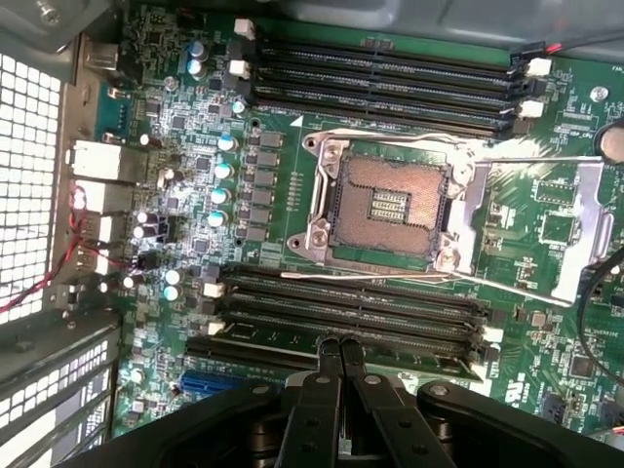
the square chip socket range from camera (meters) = 0.208
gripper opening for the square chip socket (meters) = 0.059
